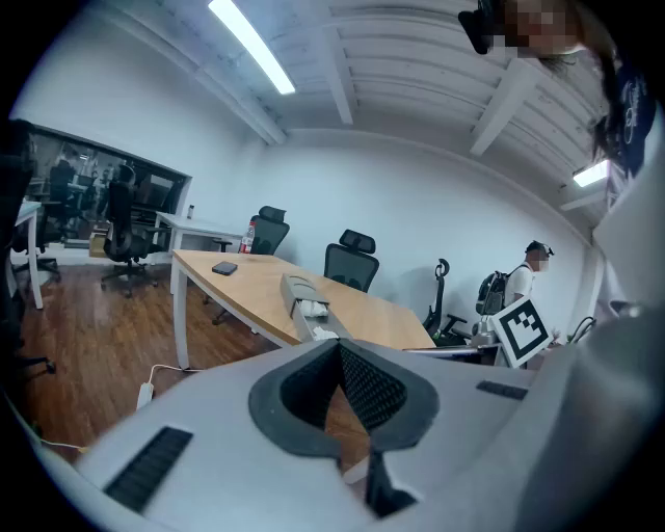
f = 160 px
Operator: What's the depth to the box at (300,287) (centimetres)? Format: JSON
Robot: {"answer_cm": 55.3}
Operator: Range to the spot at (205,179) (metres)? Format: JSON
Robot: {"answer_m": 1.879}
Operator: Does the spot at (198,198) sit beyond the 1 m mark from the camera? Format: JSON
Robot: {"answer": true}
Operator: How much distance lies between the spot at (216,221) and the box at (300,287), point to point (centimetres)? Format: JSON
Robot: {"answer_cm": 273.8}
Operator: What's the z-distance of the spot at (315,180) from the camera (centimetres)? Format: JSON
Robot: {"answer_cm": 205.5}
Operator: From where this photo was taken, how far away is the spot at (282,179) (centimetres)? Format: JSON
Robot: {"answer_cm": 219.1}
